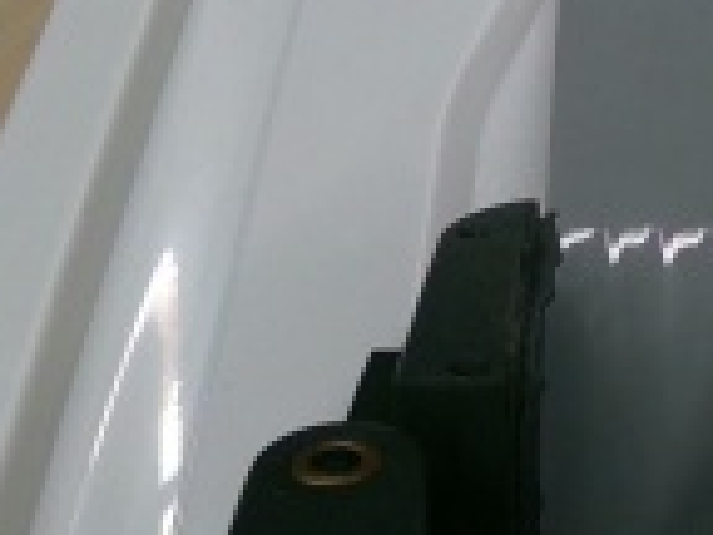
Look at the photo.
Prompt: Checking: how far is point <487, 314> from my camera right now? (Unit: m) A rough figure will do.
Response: Depth: 0.09 m.

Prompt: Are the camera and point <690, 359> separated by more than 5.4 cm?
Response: Yes

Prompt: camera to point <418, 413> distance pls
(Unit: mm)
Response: Estimated at 78 mm.

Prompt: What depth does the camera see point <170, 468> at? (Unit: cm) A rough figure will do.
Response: The camera is 17 cm from point <170, 468>.

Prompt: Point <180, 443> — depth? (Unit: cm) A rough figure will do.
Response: The camera is 17 cm from point <180, 443>.

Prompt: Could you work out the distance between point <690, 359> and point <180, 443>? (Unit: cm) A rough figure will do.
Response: Around 9 cm.

